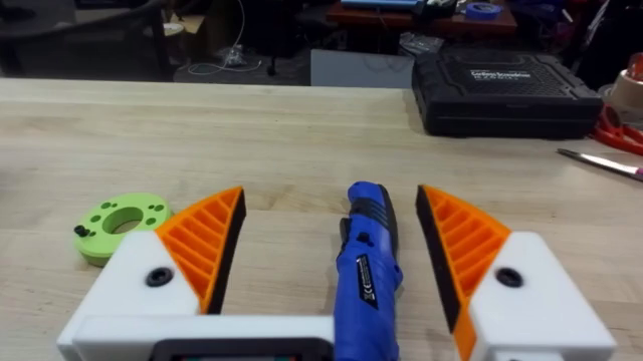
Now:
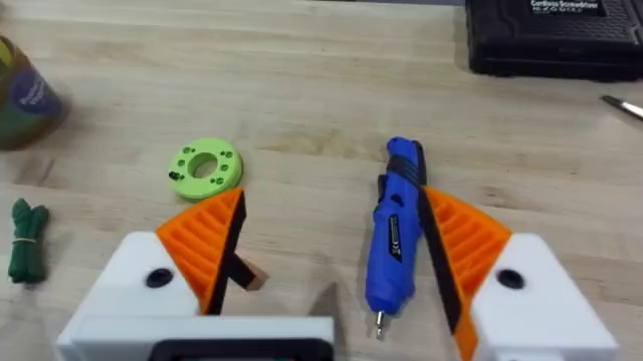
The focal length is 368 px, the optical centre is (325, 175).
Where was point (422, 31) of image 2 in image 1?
[374, 106]
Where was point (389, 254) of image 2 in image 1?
[360, 299]
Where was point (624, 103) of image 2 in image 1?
[581, 155]
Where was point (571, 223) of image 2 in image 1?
[569, 265]
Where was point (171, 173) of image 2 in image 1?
[78, 228]
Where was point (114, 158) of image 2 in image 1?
[8, 223]
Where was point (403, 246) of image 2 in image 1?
[377, 290]
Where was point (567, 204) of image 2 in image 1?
[558, 246]
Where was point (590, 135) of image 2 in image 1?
[558, 182]
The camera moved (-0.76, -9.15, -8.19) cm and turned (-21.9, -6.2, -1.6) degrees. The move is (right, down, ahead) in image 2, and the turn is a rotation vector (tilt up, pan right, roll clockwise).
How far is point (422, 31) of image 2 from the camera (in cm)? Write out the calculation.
Same point in image 1: (374, 106)
Lens distortion: small
With the camera's turn undone = (374, 106) rotated by (21.9, 6.2, 1.6) degrees = (432, -61)
Parallax in y = -61 - 31 = -92 px
Pixels from centre = -61 - 175 = -236 px
Depth = (focal length * move down - pixels from centre * move ahead) / parallax = (368 * (-9.15) - (-236) * (-8.19)) / (-92) = (-3367.2 - 1932.84) / (-92) = -5300.04 / (-92) = 57.6 cm
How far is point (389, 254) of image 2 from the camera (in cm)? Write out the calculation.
Same point in image 1: (360, 299)
Lens distortion: small
With the camera's turn undone = (360, 299) rotated by (21.9, 6.2, 1.6) degrees = (397, 156)
Parallax in y = 156 - 254 = -98 px
Pixels from centre = 156 - 175 = -19 px
Depth = (focal length * move down - pixels from centre * move ahead) / parallax = (368 * (-9.15) - (-19) * (-8.19)) / (-98) = (-3367.2 - 155.61) / (-98) = -3522.81 / (-98) = 35.9 cm
